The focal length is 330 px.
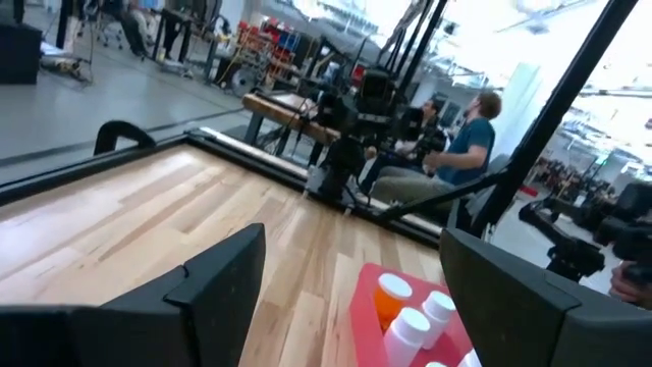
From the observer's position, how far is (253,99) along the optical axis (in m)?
1.69

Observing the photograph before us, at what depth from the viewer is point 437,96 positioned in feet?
12.97

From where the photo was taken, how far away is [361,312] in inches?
15.97

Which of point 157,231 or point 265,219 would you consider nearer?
point 157,231

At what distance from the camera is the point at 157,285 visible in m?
0.07

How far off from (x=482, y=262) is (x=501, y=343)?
0.02 metres

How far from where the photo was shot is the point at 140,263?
0.38 m

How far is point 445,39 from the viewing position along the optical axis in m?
4.02

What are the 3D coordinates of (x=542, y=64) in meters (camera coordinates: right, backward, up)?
(2.501, -3.817, 1.423)

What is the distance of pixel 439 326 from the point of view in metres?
0.43

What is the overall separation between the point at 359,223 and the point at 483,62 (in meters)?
4.05

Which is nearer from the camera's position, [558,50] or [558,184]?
[558,184]

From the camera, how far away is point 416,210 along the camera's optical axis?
2.612 ft

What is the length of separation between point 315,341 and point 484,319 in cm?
33.7

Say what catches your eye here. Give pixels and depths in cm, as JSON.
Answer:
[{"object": "table", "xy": [234, 214], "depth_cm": 57.2}]

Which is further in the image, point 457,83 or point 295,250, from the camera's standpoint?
point 457,83

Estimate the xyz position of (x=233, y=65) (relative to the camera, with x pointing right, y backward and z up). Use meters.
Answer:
(-1.249, -4.331, 1.590)

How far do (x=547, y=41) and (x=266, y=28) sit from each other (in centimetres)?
336.3
